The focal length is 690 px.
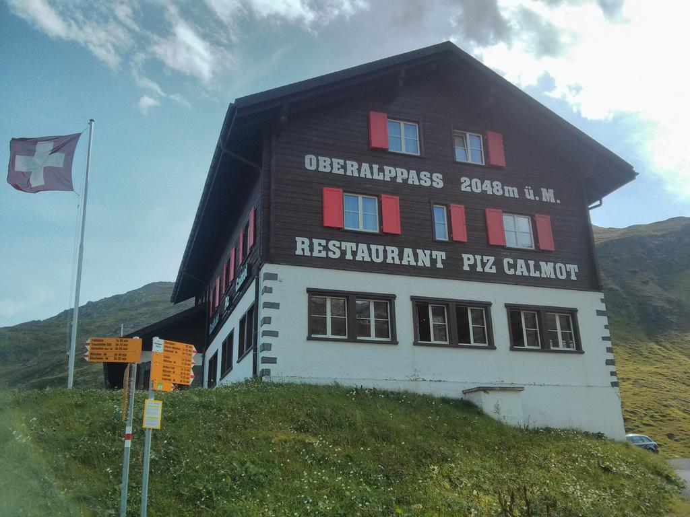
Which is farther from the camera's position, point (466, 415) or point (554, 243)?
point (554, 243)

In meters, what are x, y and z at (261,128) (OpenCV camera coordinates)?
(-2.63, -4.09, 21.55)

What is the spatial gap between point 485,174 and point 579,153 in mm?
4302

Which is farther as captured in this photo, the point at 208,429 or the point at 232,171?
the point at 232,171

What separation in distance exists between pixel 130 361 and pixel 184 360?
36.6 inches

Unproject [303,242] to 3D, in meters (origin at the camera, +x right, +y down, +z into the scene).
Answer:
(-1.24, -0.47, 20.56)

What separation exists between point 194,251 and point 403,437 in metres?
18.2

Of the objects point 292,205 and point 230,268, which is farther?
point 230,268

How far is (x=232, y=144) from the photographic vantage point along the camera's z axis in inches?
869

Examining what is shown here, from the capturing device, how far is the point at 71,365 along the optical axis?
1947cm

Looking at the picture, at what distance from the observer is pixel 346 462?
13609 mm

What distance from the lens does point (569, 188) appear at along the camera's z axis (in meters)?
25.6

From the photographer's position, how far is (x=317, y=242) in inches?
815

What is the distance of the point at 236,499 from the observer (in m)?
11.4

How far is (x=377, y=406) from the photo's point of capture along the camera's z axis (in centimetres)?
1738

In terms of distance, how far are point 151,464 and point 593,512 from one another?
28.3ft

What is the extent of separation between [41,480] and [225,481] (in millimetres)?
2938

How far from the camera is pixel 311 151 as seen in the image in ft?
71.7

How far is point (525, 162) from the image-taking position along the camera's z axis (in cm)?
2522

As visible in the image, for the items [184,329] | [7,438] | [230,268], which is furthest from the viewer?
[184,329]

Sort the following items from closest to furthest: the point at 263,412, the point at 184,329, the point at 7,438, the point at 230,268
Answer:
the point at 7,438
the point at 263,412
the point at 230,268
the point at 184,329

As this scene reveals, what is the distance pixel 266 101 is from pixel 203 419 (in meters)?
10.4

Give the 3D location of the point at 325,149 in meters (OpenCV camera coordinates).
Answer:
(-0.62, -3.49, 22.05)
